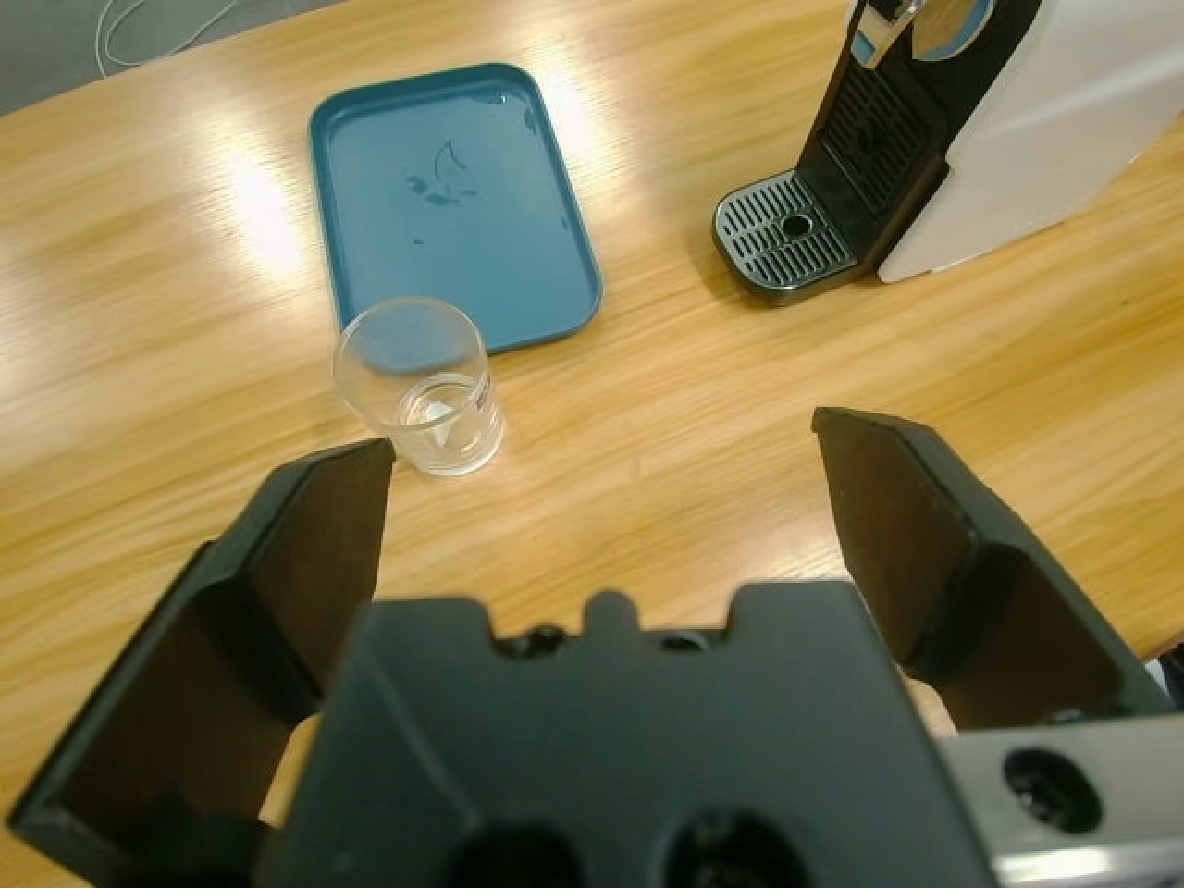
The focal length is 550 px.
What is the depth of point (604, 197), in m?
0.396
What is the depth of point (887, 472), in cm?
9.4
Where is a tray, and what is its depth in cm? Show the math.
Pixel: (446, 195)
Opposite edges: (327, 238), (570, 192)
Span in the image = √((570 - 327)² + (238 - 192)²) = 247 px
Actual span ≈ 17.0 cm
Distance from the camera = focal length × actual span / span in the image = 550 × 17.0 / 247 = 37.9 cm
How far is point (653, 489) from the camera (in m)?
0.333
